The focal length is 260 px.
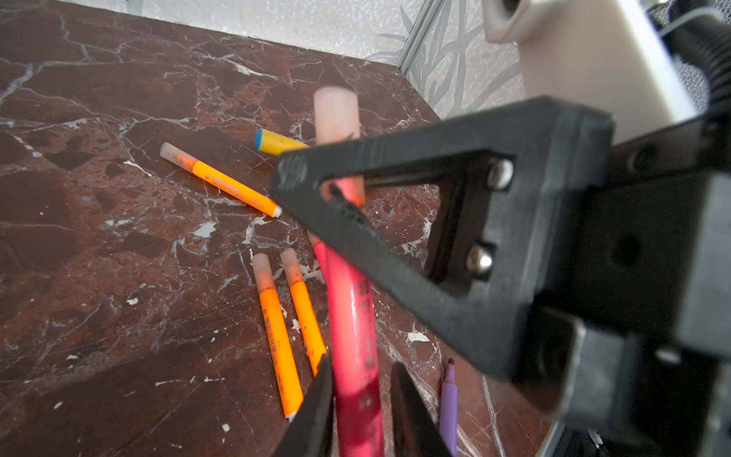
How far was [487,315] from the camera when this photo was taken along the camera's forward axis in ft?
0.213

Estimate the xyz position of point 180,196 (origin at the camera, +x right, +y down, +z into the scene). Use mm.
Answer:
(-187, -30, 264)

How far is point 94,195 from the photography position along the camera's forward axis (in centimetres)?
23.1

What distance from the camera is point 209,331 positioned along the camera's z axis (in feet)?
0.699

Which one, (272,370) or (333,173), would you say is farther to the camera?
(272,370)

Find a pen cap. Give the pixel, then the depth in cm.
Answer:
[336,115], 9.0 cm

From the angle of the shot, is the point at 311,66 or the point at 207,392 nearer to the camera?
the point at 207,392

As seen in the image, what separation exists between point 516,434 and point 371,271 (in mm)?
320

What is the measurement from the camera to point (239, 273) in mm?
248

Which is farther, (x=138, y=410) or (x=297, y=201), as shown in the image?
(x=138, y=410)

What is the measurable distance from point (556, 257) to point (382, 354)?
0.230 metres

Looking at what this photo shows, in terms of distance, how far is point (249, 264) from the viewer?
0.256 metres

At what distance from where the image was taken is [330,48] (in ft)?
2.065

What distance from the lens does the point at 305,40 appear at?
582 millimetres

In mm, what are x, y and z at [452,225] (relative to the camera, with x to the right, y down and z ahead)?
(31, -1, 94)

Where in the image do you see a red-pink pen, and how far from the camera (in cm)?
[351, 319], 8.0 cm

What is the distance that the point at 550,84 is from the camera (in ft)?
0.319

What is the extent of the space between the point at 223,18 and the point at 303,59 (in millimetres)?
149

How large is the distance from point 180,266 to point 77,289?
0.064 meters
